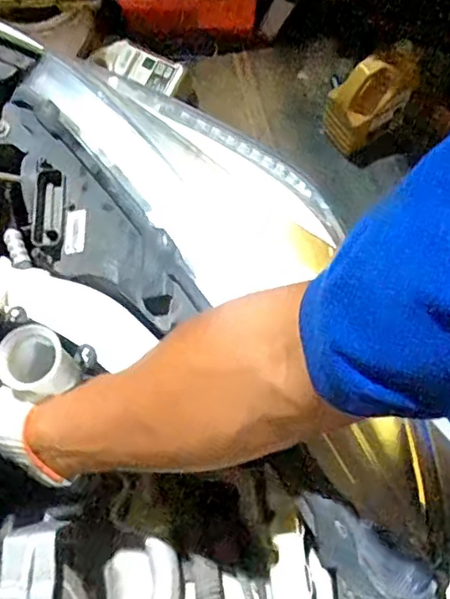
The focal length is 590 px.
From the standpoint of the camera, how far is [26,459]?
18.26 inches

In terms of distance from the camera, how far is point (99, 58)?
149.2 centimetres

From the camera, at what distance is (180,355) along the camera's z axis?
1.215ft

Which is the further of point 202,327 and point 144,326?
point 144,326

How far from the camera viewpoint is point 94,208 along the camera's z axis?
1.751ft

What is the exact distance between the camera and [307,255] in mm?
503

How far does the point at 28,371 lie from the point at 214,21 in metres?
1.347

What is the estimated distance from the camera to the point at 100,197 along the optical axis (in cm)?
53.3

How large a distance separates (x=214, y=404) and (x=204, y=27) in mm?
1483

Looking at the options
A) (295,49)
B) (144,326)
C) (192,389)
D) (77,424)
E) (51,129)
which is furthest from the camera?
(295,49)

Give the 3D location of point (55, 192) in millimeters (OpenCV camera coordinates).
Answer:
(-160, -102, 560)

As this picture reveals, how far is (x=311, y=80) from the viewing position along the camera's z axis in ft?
5.403

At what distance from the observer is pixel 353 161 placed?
5.304ft

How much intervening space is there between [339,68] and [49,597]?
58.46 inches

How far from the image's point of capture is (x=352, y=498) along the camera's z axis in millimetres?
395

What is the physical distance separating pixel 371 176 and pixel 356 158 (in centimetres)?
6.9

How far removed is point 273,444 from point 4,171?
0.415 meters

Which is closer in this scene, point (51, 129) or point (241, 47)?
point (51, 129)

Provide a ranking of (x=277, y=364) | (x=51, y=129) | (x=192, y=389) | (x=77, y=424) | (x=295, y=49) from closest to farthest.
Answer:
(x=277, y=364), (x=192, y=389), (x=77, y=424), (x=51, y=129), (x=295, y=49)

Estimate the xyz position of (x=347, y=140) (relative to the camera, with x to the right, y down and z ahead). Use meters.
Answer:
(0.322, -0.420, 1.532)

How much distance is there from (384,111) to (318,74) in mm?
298

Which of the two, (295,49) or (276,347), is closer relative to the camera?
(276,347)

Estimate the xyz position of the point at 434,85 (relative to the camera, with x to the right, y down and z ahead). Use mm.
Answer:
(509, -522, 1404)
